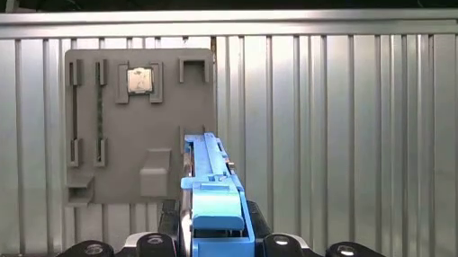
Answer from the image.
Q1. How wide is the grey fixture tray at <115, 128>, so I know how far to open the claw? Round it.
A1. The grey fixture tray at <115, 128> has a width of 21 centimetres.

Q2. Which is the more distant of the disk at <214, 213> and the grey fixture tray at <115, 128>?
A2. Of the two, the disk at <214, 213> and the grey fixture tray at <115, 128>, the farther is the grey fixture tray.

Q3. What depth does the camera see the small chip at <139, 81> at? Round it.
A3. The small chip at <139, 81> has a depth from the camera of 49 centimetres.

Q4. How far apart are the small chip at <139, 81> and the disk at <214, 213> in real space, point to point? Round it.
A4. The disk at <214, 213> lies at a distance from the small chip at <139, 81> of about 38 centimetres.

